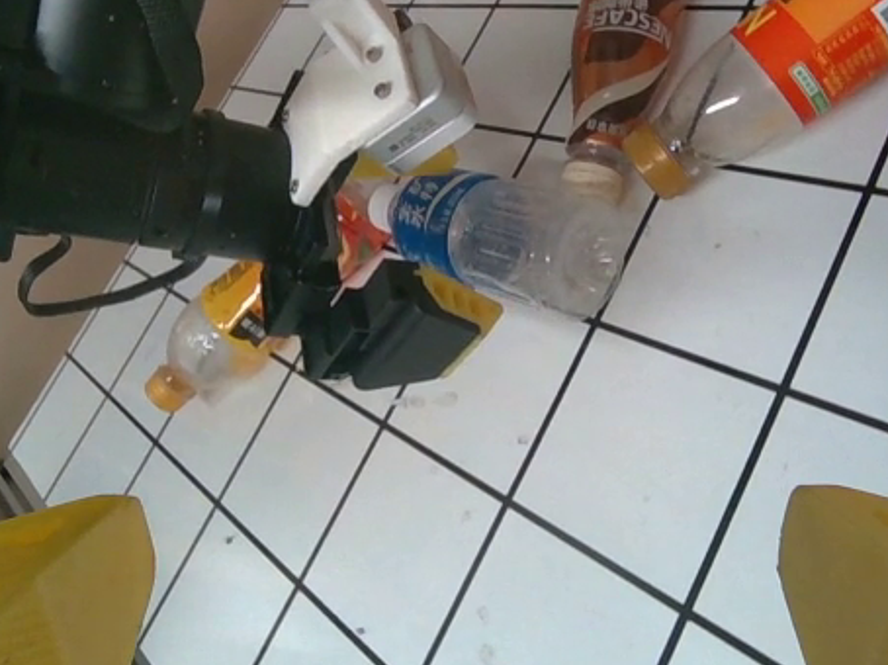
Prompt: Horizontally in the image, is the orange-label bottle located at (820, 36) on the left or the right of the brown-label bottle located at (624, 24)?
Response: Right

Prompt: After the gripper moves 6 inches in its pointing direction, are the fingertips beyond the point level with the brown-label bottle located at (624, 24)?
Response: Nope

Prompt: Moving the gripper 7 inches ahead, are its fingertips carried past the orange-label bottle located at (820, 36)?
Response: Nope

